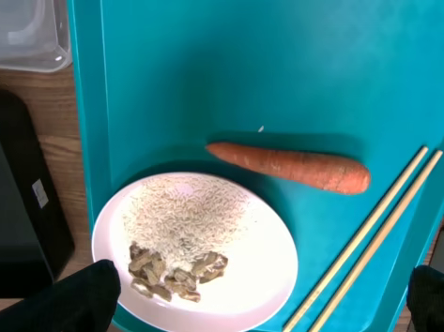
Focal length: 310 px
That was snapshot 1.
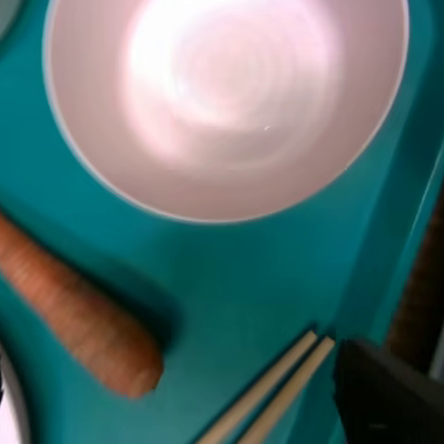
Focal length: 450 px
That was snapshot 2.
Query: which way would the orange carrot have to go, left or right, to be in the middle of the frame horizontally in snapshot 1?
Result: left
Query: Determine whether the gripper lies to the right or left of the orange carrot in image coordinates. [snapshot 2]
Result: right
